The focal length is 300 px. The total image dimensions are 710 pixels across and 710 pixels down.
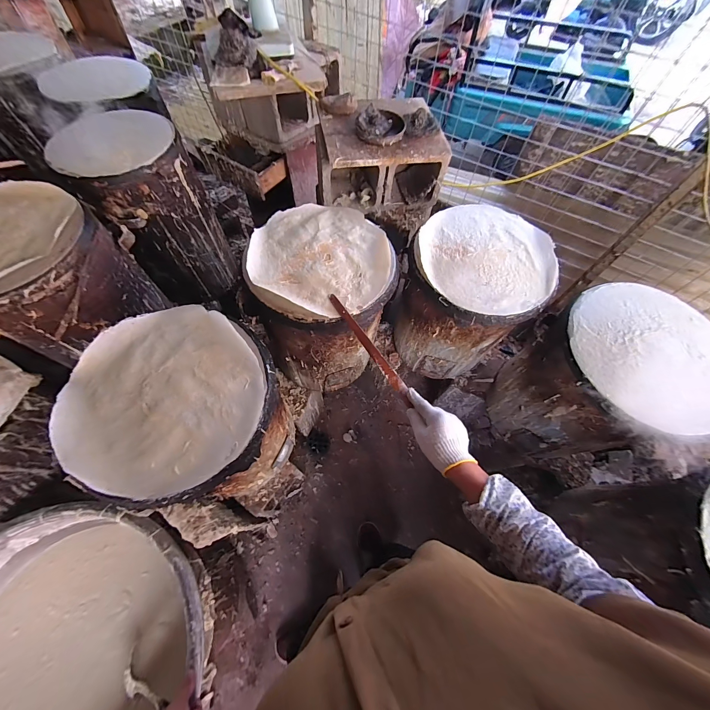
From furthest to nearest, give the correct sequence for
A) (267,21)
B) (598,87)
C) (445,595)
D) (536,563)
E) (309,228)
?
(598,87)
(267,21)
(309,228)
(536,563)
(445,595)

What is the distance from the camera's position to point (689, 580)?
20.10 inches

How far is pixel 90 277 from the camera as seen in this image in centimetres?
78.3

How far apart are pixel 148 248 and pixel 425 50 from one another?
2.03m

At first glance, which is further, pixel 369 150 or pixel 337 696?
pixel 369 150

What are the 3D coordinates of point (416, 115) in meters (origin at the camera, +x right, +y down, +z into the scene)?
(0.174, -0.677, 0.842)

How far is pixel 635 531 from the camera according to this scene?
0.67m

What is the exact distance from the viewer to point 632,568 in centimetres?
64.3

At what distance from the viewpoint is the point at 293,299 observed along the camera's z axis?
665mm

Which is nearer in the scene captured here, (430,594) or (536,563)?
(430,594)

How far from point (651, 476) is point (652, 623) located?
128.3 centimetres

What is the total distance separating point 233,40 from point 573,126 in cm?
108.3

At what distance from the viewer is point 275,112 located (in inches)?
40.60

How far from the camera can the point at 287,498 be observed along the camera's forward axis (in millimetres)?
1255

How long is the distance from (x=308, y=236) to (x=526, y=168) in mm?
1009

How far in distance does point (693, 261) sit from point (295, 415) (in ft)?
5.08

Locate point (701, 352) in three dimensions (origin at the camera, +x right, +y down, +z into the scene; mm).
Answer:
(765, -6, 659)

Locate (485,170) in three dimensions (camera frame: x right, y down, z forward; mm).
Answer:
(537, -761, 1228)

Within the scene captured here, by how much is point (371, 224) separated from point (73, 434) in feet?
2.56

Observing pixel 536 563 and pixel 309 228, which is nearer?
pixel 536 563

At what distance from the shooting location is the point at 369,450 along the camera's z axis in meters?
1.39

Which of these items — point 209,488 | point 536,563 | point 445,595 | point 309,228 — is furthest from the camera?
point 309,228

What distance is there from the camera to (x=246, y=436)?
21.38 inches
